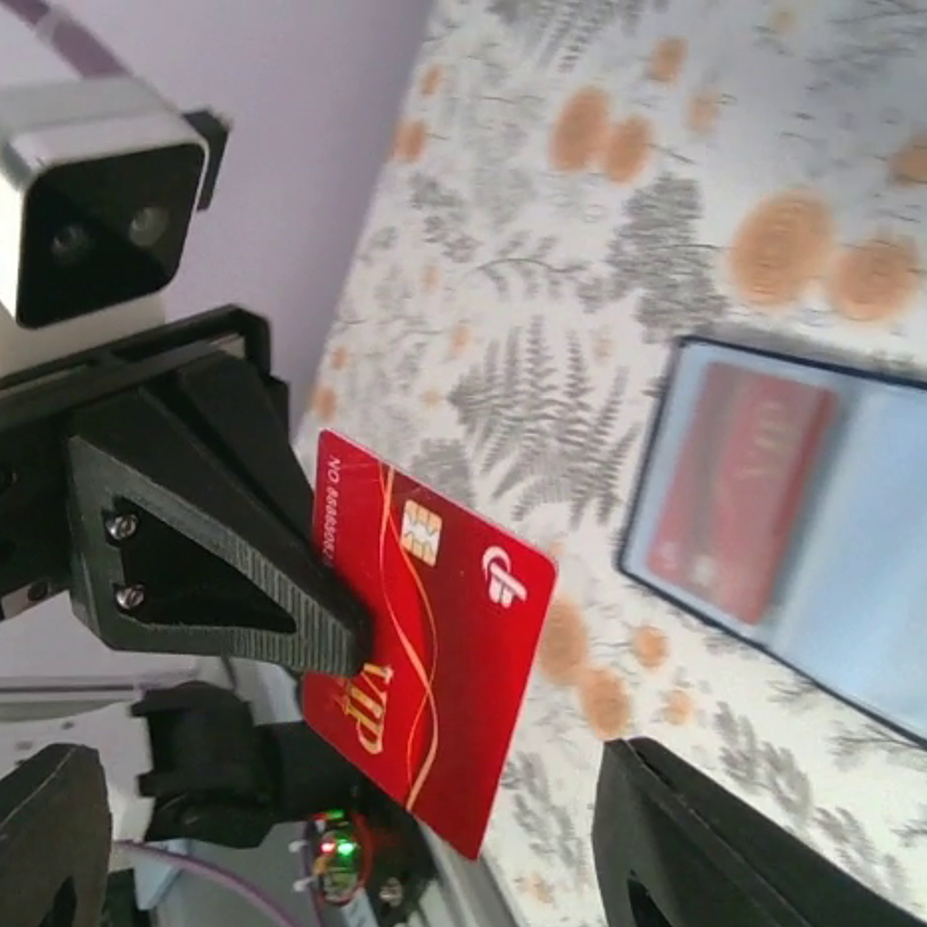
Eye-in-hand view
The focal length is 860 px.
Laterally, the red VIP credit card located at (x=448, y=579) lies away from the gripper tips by 1.5 cm right.
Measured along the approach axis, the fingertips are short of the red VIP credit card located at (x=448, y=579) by 5.8 cm.
